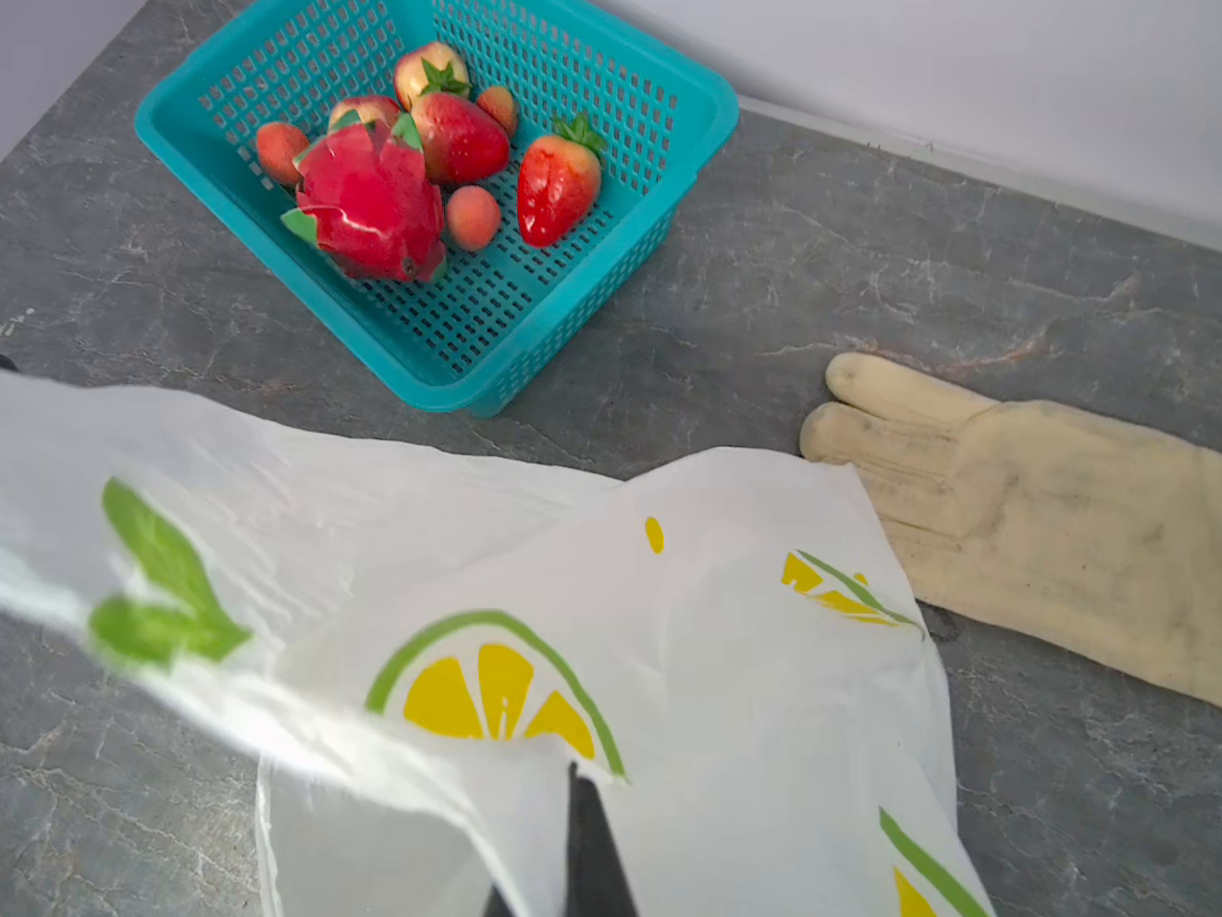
the fake fruit at column 409, row 179 width across: 0.091 m
est. distance the beige glove at column 1080, row 544 to the fake fruit at column 409, row 179: 0.449 m
the fake fruit at column 409, row 179 distance from viewpoint: 0.407 m
